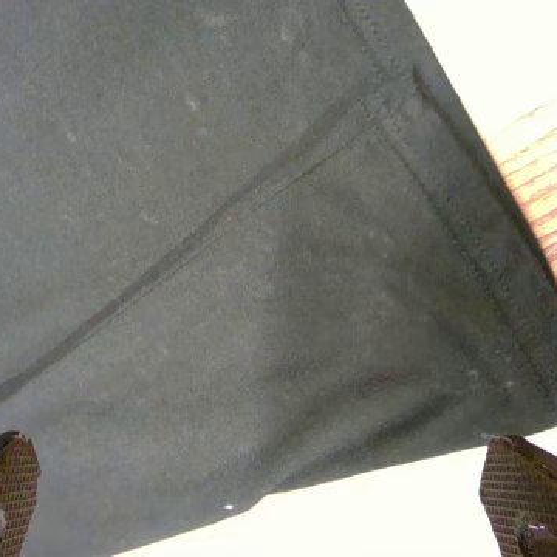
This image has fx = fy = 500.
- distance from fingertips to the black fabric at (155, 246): 14 cm
